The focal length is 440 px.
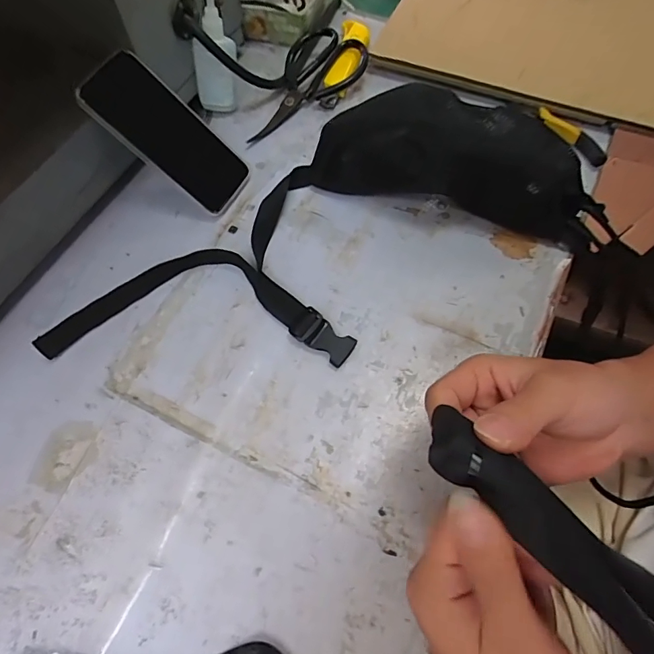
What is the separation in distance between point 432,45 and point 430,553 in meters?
0.764

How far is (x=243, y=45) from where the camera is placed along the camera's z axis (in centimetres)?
62.4

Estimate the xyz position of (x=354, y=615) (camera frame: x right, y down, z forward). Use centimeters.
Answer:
(2.0, 20.8, 32.0)

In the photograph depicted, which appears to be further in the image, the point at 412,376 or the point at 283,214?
the point at 283,214

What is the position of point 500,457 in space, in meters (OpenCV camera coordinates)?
(0.083, 0.062, 0.211)

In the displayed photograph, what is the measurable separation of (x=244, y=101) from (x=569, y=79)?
0.484 metres

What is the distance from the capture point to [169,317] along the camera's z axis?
431 mm

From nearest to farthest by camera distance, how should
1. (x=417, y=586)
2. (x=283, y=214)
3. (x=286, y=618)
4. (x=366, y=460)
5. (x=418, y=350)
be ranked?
(x=417, y=586) < (x=286, y=618) < (x=366, y=460) < (x=418, y=350) < (x=283, y=214)

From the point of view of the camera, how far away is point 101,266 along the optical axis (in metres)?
0.462

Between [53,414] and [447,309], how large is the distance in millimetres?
370

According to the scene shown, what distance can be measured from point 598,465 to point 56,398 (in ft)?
1.400

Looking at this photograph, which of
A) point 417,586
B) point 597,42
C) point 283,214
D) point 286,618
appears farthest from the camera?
point 597,42

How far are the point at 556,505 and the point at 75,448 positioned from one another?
36.4 centimetres

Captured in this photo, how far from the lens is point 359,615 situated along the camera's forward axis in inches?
12.59

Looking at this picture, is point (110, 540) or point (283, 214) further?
point (283, 214)

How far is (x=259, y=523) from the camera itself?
1.141 feet

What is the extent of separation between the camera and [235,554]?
33.9 cm

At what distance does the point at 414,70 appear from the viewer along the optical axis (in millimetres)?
568

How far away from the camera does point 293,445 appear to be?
0.373 metres

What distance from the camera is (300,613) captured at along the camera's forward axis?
32.1cm

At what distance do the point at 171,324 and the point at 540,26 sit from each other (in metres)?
0.679

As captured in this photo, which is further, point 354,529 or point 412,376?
point 412,376

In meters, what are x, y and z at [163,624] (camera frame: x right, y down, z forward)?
(-0.119, 0.216, 0.322)
